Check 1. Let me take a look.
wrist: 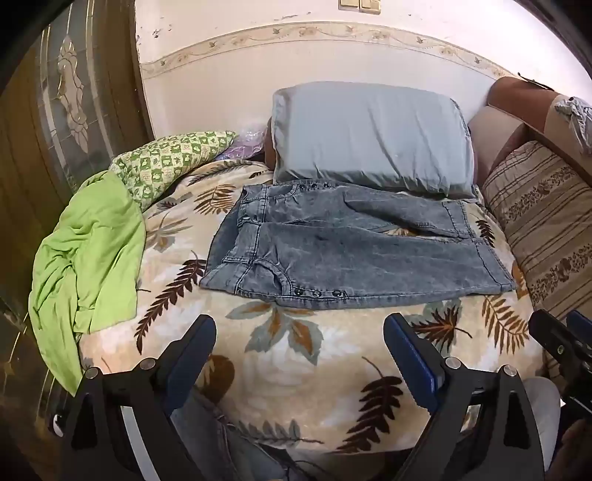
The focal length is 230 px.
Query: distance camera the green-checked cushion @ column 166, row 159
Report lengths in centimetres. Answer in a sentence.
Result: From where the picture was taken, the green-checked cushion @ column 166, row 159 is about 57.4 cm away.
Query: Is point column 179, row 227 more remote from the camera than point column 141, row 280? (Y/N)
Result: Y
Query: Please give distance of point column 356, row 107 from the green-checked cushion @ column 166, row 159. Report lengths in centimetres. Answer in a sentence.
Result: Point column 356, row 107 and the green-checked cushion @ column 166, row 159 are 59.4 cm apart.
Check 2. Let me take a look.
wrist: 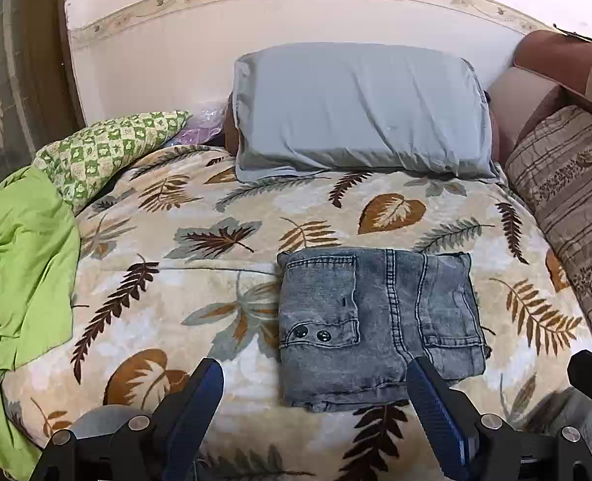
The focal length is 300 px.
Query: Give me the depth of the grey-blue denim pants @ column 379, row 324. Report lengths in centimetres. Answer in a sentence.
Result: Along the camera's viewing axis, the grey-blue denim pants @ column 379, row 324 is 38.0 cm out.
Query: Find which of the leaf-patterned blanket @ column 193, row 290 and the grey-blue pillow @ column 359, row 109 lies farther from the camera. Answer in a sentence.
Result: Checking the leaf-patterned blanket @ column 193, row 290 against the grey-blue pillow @ column 359, row 109, the farther from the camera turns out to be the grey-blue pillow.
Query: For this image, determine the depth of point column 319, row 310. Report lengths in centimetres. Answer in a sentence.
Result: From the lens, point column 319, row 310 is about 39.4 cm away.
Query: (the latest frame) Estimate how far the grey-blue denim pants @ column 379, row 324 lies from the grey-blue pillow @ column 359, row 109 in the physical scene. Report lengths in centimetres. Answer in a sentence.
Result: The direct distance between the grey-blue pillow @ column 359, row 109 and the grey-blue denim pants @ column 379, row 324 works out to 56.8 cm.
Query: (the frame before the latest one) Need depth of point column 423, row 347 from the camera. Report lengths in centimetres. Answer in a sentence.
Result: The distance between the lens and point column 423, row 347 is 7.8 cm.
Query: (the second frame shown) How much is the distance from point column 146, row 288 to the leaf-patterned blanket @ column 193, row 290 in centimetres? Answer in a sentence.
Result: The distance separating point column 146, row 288 and the leaf-patterned blanket @ column 193, row 290 is roughly 9.4 cm.
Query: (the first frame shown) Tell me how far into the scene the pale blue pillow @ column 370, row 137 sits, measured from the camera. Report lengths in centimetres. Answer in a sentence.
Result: Seen from the camera, the pale blue pillow @ column 370, row 137 lies at a depth of 55.1 cm.
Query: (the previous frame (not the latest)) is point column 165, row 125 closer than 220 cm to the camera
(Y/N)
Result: Y
